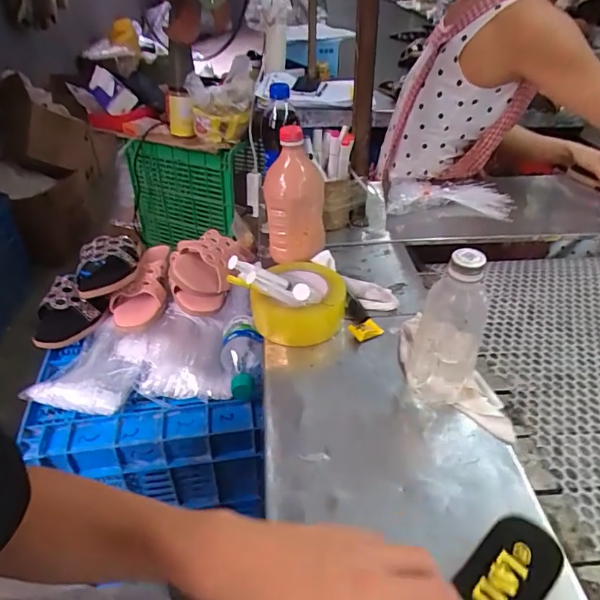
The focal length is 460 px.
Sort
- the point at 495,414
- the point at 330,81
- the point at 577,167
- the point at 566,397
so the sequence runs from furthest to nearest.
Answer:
the point at 330,81, the point at 577,167, the point at 566,397, the point at 495,414

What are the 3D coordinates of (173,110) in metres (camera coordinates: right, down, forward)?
(-0.390, -0.584, 1.419)

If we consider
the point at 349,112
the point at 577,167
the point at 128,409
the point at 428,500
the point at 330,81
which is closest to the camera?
the point at 428,500

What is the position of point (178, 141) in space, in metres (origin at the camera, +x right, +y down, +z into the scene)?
(-0.375, -0.490, 1.423)

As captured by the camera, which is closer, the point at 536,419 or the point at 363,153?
the point at 536,419

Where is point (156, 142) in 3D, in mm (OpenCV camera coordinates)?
(-446, -490, 1432)

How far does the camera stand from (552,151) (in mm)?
1014

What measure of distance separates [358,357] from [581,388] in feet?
0.887

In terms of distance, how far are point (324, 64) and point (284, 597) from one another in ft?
5.233

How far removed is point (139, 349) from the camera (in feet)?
2.208

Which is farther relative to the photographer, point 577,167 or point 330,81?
point 330,81

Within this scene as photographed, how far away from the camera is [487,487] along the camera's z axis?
1.394 ft

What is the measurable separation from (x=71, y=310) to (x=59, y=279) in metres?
0.066

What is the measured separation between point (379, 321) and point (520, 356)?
0.188 metres

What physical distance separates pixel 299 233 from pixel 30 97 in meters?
1.876

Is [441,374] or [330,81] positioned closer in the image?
[441,374]

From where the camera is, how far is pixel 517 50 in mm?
808

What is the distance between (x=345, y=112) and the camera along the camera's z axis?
130.6cm

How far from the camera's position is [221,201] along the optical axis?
146.2cm

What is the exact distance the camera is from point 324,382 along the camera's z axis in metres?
0.538

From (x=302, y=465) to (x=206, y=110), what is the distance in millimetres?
1148

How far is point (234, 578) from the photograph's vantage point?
0.282m

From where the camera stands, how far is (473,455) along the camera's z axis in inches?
17.74
